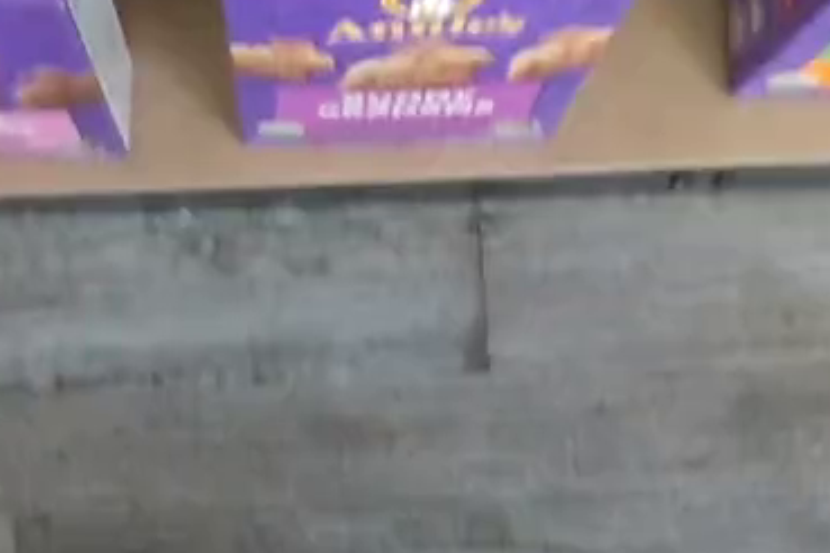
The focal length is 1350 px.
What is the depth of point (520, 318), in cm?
67.5
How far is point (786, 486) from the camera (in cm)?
66.4
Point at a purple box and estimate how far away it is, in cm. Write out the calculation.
Pixel: (392, 14)
Edges: (228, 17), (621, 17)
Apparent span = 621 - 228 = 393 px
True span ≈ 13.6 cm
Distance = focal length · true span / apparent span = 1350 · 13.6 / 393 = 46.7 cm
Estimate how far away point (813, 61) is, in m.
0.555
